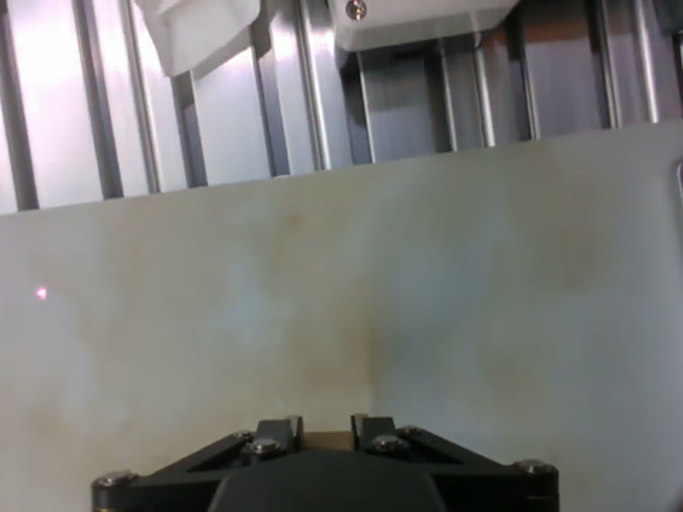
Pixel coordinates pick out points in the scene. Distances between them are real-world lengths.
Euclidean the point at column 50, row 403–the point at column 542, row 263: 24.2 centimeters
estimated depth of the point at column 646, row 421: 31.0 centimeters
the point at column 525, row 441 camera distance: 30.9 centimeters
